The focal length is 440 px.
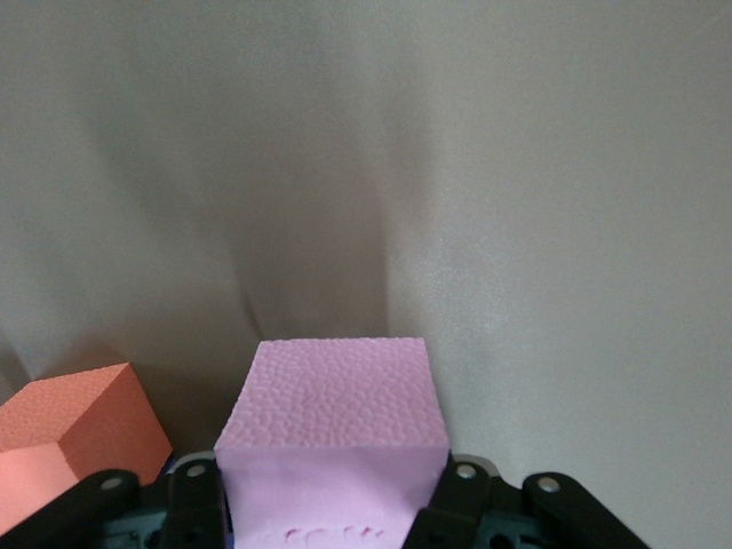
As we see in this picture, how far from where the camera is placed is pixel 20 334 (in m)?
0.231

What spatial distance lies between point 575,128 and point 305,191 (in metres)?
0.121

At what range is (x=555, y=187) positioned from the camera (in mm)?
199

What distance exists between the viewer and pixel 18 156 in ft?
0.643

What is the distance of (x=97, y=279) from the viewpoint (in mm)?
218

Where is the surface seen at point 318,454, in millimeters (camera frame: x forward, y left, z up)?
(109, 13, -43)

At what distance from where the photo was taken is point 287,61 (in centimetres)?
18.1

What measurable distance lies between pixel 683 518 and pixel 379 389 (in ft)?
0.880

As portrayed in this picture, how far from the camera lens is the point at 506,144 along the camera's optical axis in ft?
0.633

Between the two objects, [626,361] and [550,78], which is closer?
[550,78]

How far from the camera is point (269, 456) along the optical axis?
10.9 centimetres

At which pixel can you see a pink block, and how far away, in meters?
[333, 424], 0.116 meters

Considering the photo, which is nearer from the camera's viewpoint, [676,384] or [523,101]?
[523,101]

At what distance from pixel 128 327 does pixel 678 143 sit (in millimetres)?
276

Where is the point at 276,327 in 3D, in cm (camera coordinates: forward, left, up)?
(22.7, 4.8, -2.5)

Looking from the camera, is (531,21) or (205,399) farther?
(205,399)

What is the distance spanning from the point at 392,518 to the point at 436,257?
0.406ft

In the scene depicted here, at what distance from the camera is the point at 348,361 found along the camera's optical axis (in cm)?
14.6
